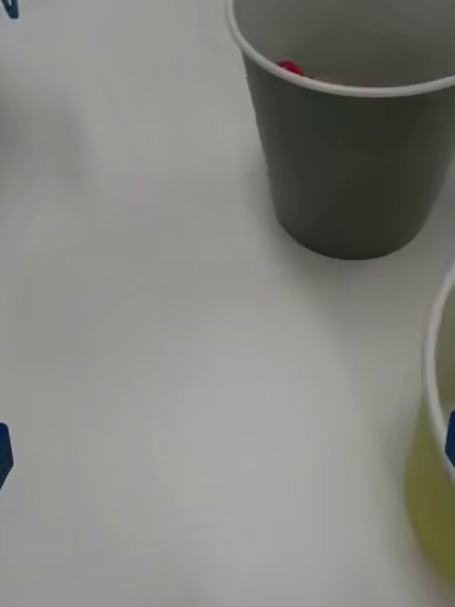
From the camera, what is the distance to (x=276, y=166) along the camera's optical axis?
1.553 feet

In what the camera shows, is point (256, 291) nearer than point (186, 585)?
No

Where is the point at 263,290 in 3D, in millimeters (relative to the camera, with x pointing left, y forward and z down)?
(-33, 539, -13)

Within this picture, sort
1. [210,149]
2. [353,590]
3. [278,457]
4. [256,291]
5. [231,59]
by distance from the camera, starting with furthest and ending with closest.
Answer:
[231,59], [210,149], [256,291], [278,457], [353,590]

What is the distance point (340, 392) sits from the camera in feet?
1.597

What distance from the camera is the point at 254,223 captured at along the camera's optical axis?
57.4 centimetres

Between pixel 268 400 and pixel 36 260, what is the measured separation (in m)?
0.273

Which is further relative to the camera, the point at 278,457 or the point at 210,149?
the point at 210,149

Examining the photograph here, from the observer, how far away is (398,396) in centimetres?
48.0

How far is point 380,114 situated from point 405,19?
19.2 cm

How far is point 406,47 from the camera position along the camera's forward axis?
50.7cm

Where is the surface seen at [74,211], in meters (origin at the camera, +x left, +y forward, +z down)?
(0.161, 0.606, -0.097)

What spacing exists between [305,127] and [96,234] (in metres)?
0.275

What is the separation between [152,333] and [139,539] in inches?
6.81

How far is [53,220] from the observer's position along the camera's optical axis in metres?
0.603

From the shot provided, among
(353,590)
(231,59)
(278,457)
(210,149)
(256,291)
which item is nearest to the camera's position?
(353,590)

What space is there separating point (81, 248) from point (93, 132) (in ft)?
0.534

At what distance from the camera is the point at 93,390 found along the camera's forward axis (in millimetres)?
509

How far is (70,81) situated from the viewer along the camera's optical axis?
0.705m

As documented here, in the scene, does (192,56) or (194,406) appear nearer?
(194,406)

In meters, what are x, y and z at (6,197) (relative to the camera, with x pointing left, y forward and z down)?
(0.240, 0.623, -0.116)

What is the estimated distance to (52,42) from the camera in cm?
74.7

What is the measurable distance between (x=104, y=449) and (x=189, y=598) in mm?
131
